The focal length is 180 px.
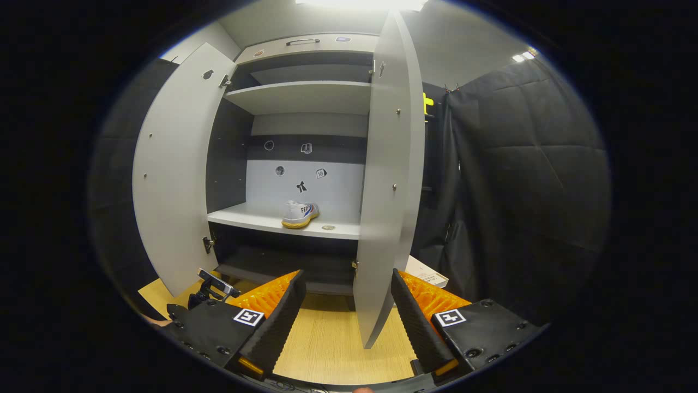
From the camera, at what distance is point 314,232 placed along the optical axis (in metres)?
0.42

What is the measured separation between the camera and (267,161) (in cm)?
66.1

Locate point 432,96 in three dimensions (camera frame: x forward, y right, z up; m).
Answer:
(0.974, 0.608, 0.876)

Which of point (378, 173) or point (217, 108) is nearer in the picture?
point (378, 173)

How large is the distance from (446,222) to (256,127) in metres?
1.22

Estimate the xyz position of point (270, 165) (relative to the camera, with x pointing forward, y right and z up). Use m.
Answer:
(0.665, -0.331, 0.166)

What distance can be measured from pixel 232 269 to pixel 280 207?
35.7 cm

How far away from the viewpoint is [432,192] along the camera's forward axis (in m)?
1.01

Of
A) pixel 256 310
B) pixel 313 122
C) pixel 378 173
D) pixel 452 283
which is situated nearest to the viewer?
pixel 256 310

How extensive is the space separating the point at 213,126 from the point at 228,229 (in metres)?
0.41

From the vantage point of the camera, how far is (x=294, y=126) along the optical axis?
642mm

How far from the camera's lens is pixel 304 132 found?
2.128ft

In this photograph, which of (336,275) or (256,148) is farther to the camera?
(256,148)

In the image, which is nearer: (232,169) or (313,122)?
(232,169)

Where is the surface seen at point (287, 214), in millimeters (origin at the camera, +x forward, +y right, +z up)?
(415, -155, -38)

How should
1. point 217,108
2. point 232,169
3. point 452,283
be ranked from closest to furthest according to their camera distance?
point 217,108 → point 232,169 → point 452,283

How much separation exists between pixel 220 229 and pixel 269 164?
1.183ft

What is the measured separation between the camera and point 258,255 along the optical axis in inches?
22.19

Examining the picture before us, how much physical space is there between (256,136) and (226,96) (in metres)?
0.29

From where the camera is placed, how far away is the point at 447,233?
1.01m

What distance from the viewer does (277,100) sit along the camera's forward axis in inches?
18.36

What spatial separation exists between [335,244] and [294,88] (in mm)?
648

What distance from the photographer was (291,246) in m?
0.68
